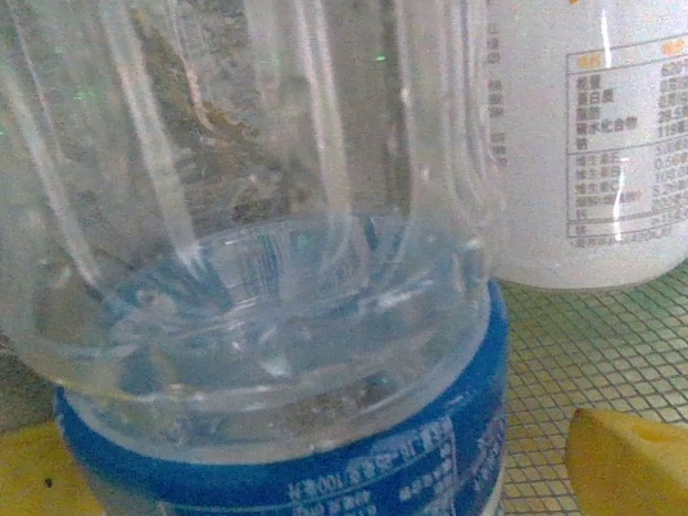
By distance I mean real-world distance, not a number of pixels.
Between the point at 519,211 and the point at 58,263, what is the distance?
88 mm

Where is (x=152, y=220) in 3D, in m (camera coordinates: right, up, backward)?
(-0.035, 0.007, -0.091)

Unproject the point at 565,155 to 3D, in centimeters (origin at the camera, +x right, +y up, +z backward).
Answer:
(4.2, 1.9, -9.7)

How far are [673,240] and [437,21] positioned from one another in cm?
6.7

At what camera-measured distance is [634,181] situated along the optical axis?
0.098 metres

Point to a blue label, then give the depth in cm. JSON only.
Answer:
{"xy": [297, 480], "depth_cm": 5.3}

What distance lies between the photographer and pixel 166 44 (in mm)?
86

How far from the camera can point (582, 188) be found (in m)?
0.099

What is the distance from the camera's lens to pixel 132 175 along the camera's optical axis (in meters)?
0.087

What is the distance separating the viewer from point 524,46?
90 mm

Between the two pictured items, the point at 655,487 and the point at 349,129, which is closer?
the point at 655,487

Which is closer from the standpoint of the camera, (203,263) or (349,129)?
(203,263)

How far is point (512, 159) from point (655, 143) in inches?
1.00

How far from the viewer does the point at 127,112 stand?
3.29 inches

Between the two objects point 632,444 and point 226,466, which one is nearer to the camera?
point 226,466

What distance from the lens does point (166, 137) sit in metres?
0.090

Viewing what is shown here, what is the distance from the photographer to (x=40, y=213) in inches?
3.05
